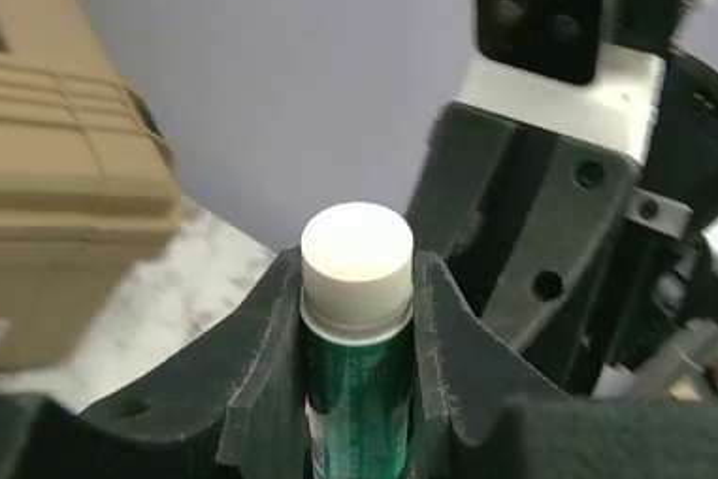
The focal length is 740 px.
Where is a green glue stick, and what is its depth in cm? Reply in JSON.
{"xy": [357, 246], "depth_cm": 11.3}
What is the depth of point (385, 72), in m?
0.819
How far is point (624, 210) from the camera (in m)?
0.196
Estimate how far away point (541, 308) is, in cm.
18.2
